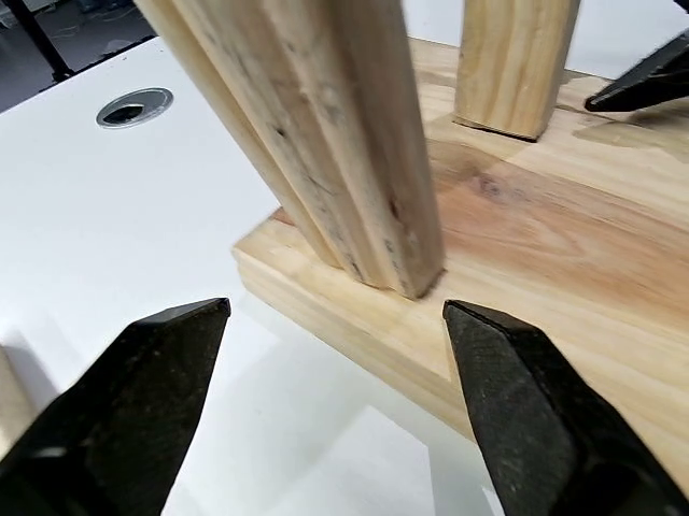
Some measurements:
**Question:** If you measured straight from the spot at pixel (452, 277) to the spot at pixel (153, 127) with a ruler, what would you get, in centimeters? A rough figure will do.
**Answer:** approx 25 cm

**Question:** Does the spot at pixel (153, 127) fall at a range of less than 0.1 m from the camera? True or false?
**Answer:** False.

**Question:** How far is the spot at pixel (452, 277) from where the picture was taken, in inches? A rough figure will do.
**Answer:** The depth is 4 in.

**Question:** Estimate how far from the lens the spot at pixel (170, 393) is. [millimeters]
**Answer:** It's 68 mm away.

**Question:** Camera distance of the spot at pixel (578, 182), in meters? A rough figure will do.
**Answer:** 0.14 m, roughly.

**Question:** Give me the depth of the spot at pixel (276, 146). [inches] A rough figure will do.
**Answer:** 3 in from the camera.

